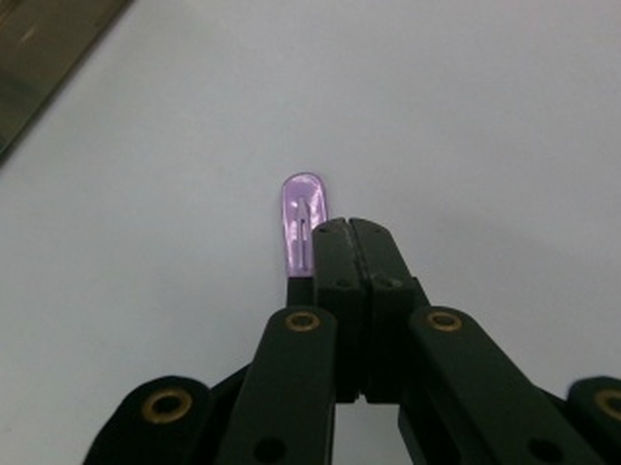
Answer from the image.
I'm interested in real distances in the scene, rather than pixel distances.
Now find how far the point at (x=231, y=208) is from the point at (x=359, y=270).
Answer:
76 millimeters.
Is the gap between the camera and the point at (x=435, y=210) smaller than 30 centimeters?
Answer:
Yes.
